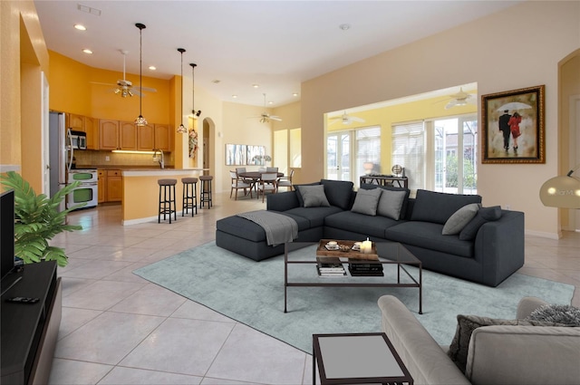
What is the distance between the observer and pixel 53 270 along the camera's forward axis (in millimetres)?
1967

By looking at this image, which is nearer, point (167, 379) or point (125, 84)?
point (167, 379)

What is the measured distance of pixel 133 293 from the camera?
2730mm

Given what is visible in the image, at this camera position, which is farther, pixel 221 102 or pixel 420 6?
pixel 221 102

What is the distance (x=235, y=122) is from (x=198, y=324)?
1040 cm

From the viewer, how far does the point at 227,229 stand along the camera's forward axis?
12.9 ft

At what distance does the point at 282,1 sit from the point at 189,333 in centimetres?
455

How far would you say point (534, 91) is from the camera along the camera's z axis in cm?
454

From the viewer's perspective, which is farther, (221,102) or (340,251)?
(221,102)

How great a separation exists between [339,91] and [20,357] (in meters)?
7.49

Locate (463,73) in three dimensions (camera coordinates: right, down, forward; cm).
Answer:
(300, -205, 532)

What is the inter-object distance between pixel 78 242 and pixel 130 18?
3.70 m

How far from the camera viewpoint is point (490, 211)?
290 cm

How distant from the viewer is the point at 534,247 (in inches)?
162

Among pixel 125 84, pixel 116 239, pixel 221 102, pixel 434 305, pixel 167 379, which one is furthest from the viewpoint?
pixel 221 102

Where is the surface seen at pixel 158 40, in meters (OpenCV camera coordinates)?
(-2.56, -2.95, 5.98)

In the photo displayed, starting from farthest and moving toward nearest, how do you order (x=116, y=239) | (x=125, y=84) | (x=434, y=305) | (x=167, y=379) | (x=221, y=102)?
(x=221, y=102)
(x=125, y=84)
(x=116, y=239)
(x=434, y=305)
(x=167, y=379)

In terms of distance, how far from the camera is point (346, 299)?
261 cm

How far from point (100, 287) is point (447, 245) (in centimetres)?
333

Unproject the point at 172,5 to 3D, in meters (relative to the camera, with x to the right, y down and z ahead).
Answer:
(-1.79, -2.85, 4.71)

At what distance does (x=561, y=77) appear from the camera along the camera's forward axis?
499 centimetres

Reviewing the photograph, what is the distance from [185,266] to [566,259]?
4.43 metres

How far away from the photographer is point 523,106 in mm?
4559
